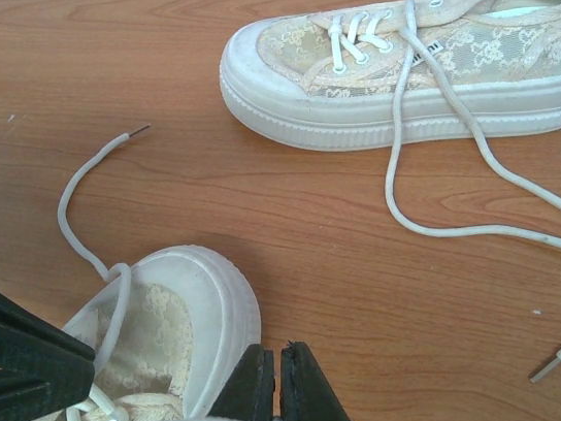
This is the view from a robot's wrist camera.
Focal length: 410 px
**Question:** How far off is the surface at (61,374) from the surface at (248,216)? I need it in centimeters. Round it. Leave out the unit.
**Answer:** 15

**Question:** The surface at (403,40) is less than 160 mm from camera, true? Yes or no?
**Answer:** No

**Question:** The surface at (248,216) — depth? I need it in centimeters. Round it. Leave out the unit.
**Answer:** 27

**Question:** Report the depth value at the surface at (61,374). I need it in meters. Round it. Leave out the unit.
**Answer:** 0.15

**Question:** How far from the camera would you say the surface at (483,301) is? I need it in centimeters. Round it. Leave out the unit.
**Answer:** 23

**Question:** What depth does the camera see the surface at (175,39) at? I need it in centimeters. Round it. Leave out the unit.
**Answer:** 37

